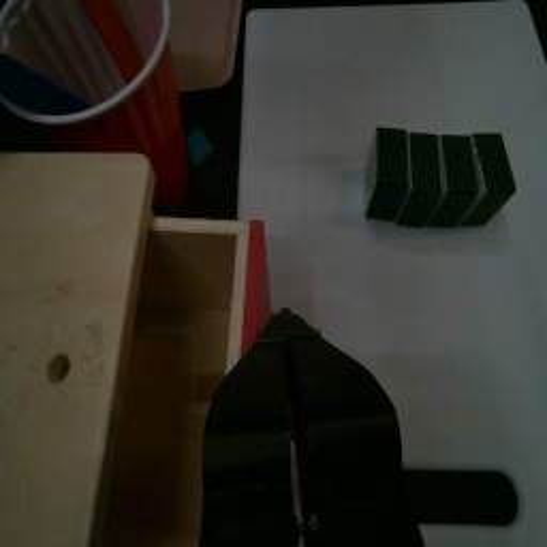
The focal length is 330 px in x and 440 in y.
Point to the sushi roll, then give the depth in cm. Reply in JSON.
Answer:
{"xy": [445, 176], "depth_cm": 20.8}

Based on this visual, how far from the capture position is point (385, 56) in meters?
0.295

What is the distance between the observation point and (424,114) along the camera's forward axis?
0.896 ft

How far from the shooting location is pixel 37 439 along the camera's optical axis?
111mm

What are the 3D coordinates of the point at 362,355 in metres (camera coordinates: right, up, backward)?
(0.057, -0.039, -0.214)

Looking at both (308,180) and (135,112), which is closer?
(135,112)

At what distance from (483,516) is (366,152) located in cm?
19.7

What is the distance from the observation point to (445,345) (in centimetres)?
21.3

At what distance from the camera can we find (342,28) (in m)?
0.309

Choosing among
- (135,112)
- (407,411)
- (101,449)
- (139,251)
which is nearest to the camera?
(101,449)

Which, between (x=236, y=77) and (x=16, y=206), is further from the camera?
(x=236, y=77)

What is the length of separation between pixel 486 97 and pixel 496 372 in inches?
7.03

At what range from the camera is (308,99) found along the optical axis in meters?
0.283

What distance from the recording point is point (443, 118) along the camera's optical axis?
10.68 inches

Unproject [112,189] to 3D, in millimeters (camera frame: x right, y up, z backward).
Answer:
(-70, 28, -141)

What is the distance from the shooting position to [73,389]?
11.6cm

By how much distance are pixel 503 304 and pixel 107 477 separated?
0.789 feet
